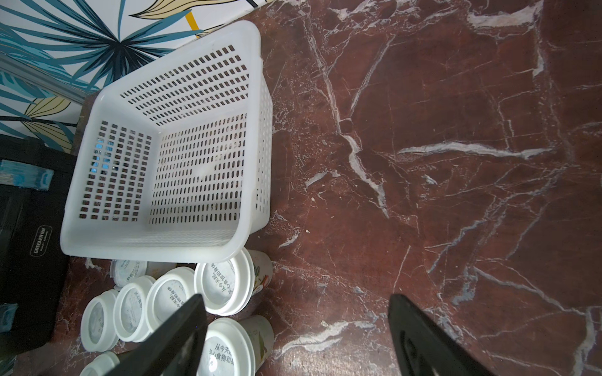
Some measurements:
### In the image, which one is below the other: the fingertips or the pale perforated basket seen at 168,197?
The fingertips

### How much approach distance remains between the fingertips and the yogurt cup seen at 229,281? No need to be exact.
10 cm

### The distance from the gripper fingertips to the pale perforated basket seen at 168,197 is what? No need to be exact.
38 cm

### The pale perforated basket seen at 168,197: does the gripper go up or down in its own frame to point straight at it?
Down

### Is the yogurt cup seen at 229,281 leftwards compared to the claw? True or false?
True

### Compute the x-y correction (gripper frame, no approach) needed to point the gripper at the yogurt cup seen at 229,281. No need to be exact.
Left 8 cm, down 11 cm

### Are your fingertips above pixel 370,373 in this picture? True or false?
True

